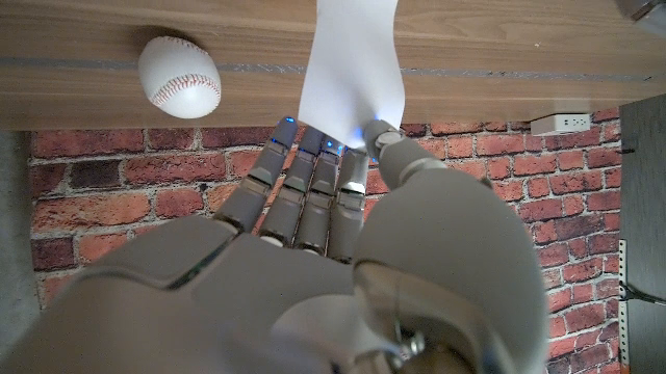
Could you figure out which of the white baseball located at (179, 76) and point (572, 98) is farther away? point (572, 98)
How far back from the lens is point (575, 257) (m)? 0.780 metres
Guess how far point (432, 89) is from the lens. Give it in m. 0.422 metres
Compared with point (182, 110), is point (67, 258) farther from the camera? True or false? true
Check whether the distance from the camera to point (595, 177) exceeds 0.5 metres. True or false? true
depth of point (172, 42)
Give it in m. 0.215 metres
